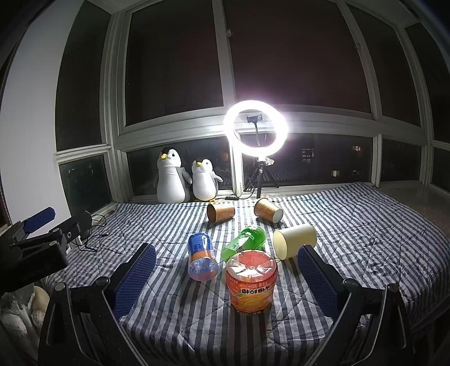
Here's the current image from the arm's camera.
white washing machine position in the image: no white washing machine in view
green bottle pixel: x=245, y=242
pixel of the orange bottle: x=251, y=281
can see the cream cup: Y
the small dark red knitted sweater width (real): small dark red knitted sweater not found
